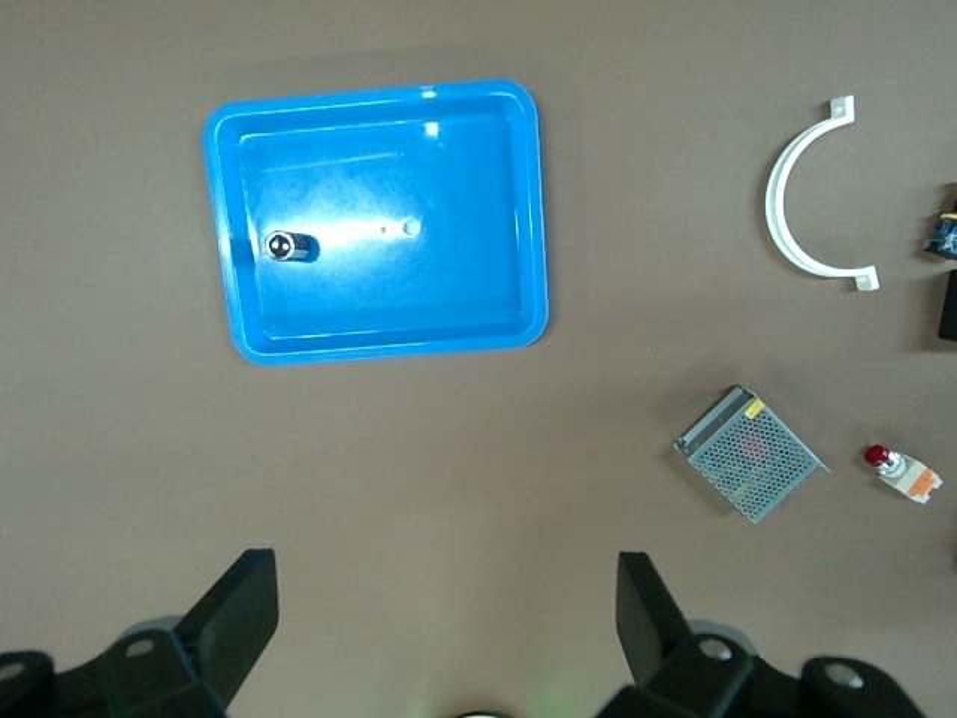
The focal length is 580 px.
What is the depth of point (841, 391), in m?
0.645
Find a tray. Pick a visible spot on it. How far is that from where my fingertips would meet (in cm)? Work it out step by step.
Where the fingertips would meet: at (446, 584), depth: about 16.4 cm
Tray: at (407, 186), depth: about 60.8 cm
Forward = object depth - fingertip depth = 60.8 - 16.4 = 44.4 cm
Right of the fingertips: about -6.9 cm
Down from the fingertips: about -25.0 cm
Straight-line distance = sqrt(forward^2 + right^2 + down^2) = sqrt(44.4^2 + (-6.9)^2 + (-25.0)^2) = 51.4 cm
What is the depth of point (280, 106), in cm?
56.9
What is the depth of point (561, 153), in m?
0.601
